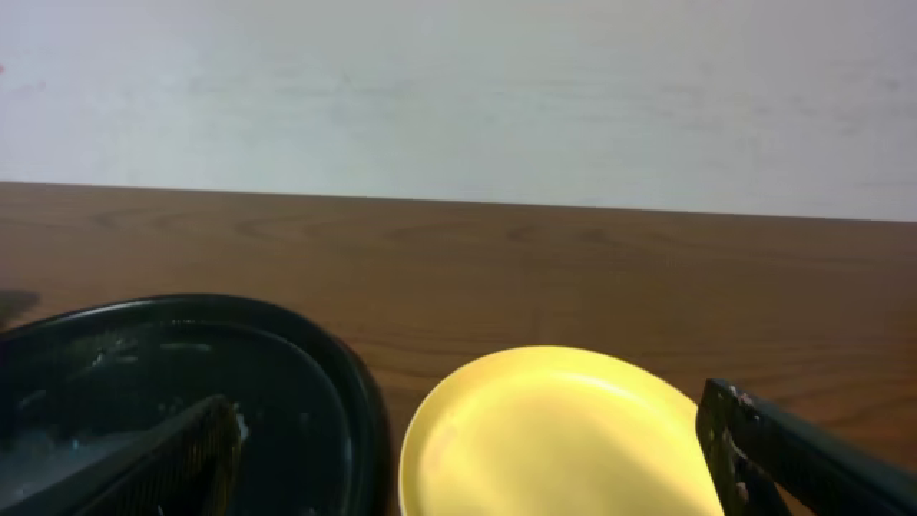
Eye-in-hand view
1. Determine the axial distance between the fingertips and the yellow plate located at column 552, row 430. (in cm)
15.1
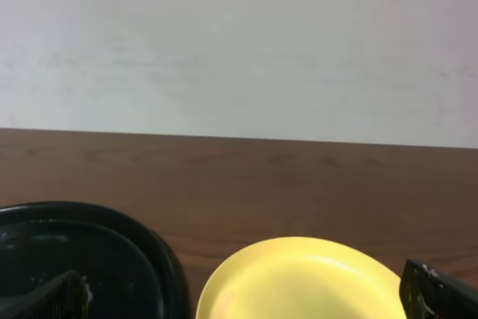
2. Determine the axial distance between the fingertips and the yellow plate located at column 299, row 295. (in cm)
15.0
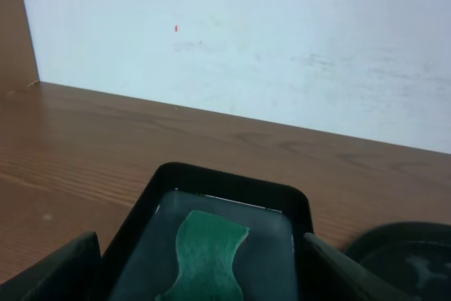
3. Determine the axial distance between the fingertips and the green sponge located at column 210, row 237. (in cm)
13.6
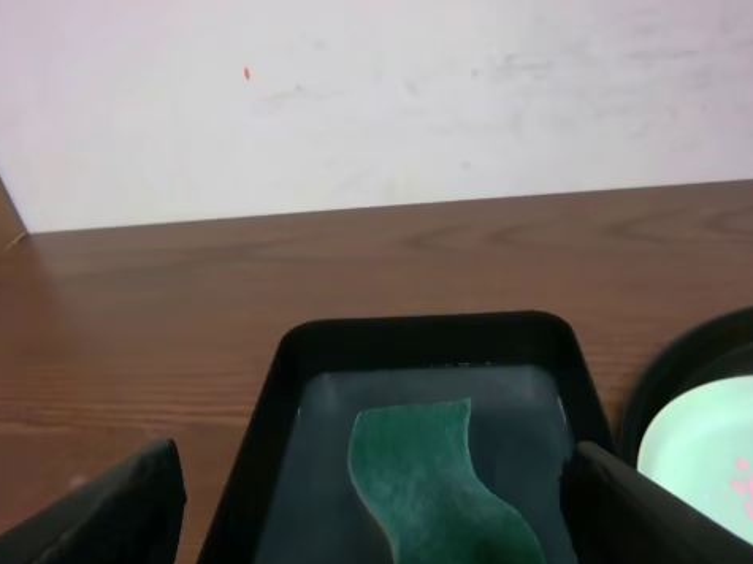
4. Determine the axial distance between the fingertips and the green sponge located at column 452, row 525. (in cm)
8.8
